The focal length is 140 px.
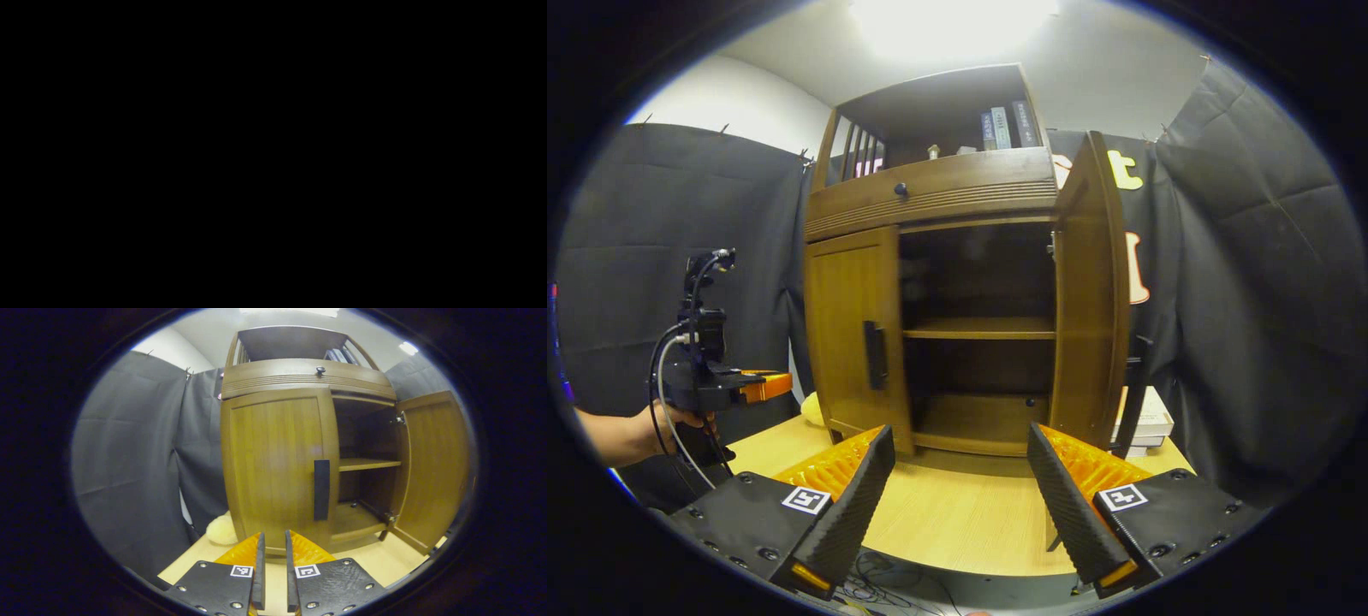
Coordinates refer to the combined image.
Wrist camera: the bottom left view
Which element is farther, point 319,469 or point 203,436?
point 203,436

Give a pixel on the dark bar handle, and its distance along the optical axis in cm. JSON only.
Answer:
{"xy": [321, 489], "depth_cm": 30.5}

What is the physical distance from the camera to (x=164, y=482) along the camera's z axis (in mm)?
678

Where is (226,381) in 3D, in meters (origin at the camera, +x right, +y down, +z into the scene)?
(-0.143, -0.288, 0.333)

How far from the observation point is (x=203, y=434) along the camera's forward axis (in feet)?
2.884

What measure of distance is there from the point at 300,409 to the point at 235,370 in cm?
26.4

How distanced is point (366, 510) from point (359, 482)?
20.6 cm

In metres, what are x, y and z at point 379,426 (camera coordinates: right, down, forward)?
(0.451, -0.181, 0.426)

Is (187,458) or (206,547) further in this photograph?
(187,458)

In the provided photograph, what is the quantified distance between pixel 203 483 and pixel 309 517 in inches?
32.50

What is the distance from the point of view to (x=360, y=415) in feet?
1.723

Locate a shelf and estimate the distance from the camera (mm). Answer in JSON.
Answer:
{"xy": [368, 464], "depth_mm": 332}

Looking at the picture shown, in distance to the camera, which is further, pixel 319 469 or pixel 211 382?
pixel 211 382

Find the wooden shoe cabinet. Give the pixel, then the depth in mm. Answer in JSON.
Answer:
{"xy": [307, 378], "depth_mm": 312}

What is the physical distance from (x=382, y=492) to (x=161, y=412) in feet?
4.581

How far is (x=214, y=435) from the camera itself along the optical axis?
0.895 metres

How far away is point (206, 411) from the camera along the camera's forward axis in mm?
888

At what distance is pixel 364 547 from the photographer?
37.5 centimetres

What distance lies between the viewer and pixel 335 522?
50.9cm

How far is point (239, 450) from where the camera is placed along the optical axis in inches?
13.27
